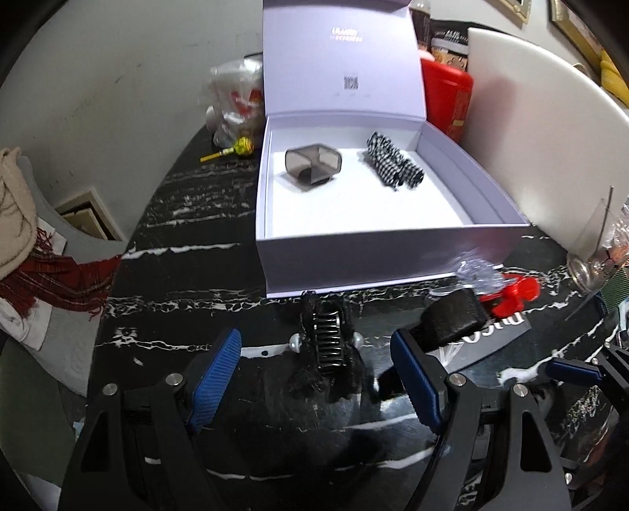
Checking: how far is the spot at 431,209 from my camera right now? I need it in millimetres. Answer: 232 mm
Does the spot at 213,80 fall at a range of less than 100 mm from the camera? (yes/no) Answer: No
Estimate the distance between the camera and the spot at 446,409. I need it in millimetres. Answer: 61 mm
